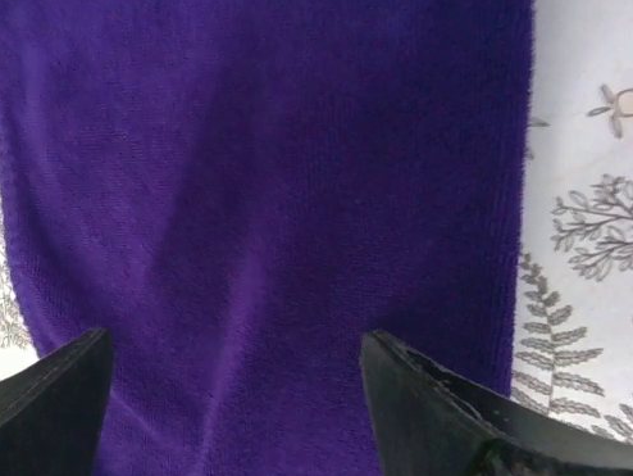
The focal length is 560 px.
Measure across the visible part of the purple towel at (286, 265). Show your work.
Actual span ≈ 15.2 cm
Edge pixels: (10, 265), (514, 265)
Span in the image = 514 - 10 = 504 px
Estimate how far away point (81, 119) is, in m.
0.166
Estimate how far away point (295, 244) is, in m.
0.150
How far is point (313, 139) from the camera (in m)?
0.140
